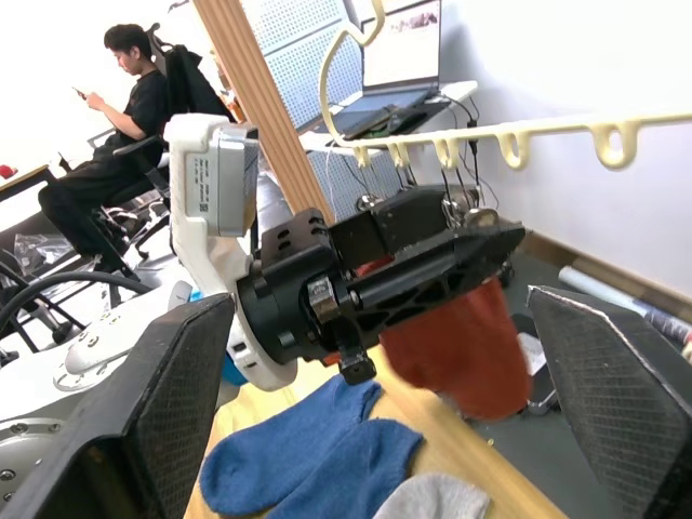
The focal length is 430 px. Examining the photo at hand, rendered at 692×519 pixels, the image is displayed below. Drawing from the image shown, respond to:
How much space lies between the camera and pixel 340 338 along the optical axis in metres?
0.178

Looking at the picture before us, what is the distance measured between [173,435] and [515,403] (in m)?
0.266

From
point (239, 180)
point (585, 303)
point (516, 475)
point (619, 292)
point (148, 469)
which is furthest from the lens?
point (619, 292)

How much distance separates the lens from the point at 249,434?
1.375 ft

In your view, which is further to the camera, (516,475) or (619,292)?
(619,292)

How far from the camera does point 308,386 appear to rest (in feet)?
1.494

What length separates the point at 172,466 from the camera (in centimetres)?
6.9

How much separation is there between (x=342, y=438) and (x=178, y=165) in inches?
11.88

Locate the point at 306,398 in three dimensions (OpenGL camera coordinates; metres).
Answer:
(-0.042, -0.145, -0.432)

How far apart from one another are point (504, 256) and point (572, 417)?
90mm

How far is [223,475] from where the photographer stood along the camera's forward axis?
15.15 inches

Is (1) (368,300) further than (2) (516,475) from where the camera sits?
No

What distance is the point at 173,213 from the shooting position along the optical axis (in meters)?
0.160

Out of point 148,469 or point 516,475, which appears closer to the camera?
point 148,469

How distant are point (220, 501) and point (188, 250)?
293 mm

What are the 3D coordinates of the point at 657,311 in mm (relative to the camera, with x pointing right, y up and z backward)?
(749, -134, -1006)

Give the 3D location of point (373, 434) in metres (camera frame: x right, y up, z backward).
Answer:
(0.023, -0.153, -0.361)

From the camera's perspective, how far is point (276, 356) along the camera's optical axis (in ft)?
0.603

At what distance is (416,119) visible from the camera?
3.402ft

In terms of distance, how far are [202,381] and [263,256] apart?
0.107 m

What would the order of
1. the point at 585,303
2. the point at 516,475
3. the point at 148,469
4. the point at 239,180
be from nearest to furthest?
the point at 148,469 < the point at 585,303 < the point at 239,180 < the point at 516,475

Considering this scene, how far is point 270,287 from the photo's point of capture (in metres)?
0.174

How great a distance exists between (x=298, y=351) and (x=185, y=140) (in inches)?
3.82
